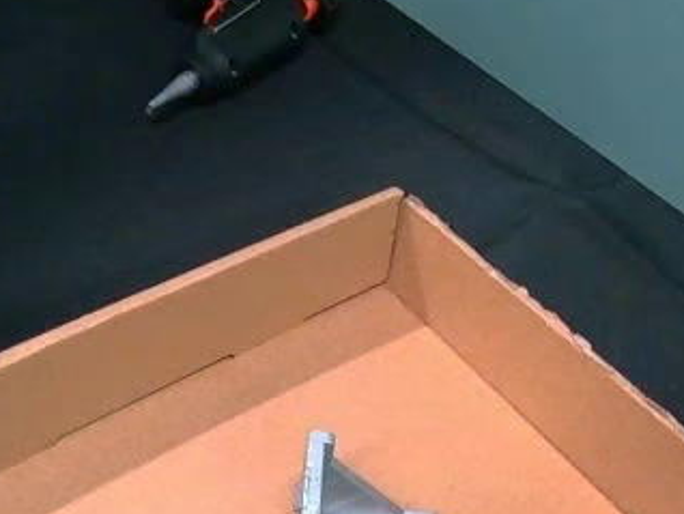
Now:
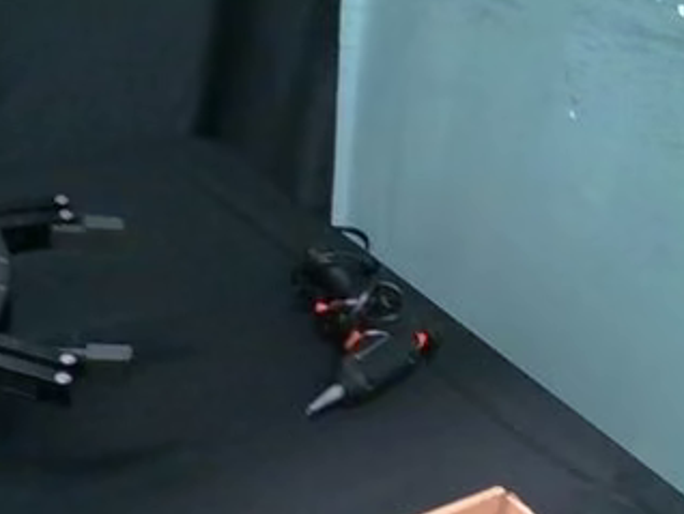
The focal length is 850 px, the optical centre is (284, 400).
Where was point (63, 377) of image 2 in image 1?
out of view
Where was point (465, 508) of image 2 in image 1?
[345, 220]
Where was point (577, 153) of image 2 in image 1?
out of view
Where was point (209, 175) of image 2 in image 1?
out of view
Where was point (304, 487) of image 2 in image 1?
[140, 212]
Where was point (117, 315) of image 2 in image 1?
out of view
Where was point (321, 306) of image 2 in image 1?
out of view
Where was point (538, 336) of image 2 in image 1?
[486, 29]
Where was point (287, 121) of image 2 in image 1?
out of view
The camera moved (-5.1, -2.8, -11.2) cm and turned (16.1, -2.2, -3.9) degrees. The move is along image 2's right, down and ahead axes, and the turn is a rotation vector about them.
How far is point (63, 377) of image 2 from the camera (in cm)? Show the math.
Same point in image 1: out of view, so can't triangulate
Depth by eye ≈ 34.8 cm
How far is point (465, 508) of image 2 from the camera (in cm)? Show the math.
Same point in image 1: (345, 220)
Lens distortion: small
Corrected for the turn = (345, 220) rotated by (-16.1, 2.2, 3.9) degrees = (381, 467)
Parallax in x = 381 - 465 = -84 px
Pixels from centre = 381 - 284 = 97 px
Depth = (focal length × move right - pixels from centre × move ahead) / parallax = (850 × (-5.1) - 97 × (-11.2)) / (-84) = (-4335 - (-1086.4)) / (-84) = -3248.6 / (-84) = 38.7 cm
